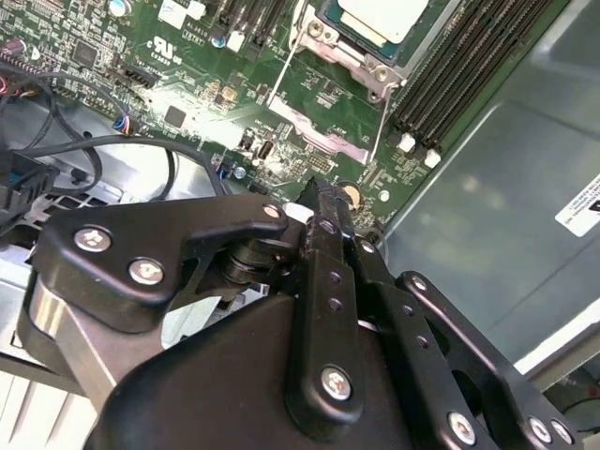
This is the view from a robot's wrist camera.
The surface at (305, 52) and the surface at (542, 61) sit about 5.2in from each other.
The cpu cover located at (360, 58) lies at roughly 8.3in from the camera.
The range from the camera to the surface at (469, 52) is 8.4in.
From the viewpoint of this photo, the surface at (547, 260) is 5.9in away.
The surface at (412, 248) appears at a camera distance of 9.3in.
